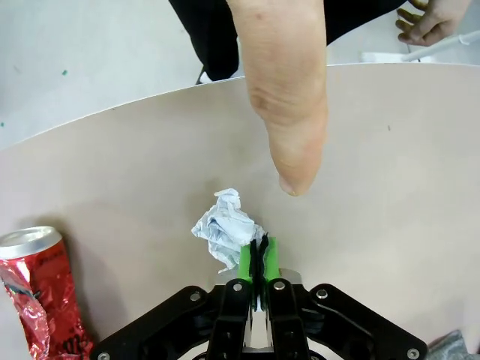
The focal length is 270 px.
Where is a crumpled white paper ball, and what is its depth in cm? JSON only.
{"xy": [225, 229], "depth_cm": 14.6}
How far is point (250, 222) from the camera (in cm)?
14.8
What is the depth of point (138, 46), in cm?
94.0
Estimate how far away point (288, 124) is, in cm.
9.6
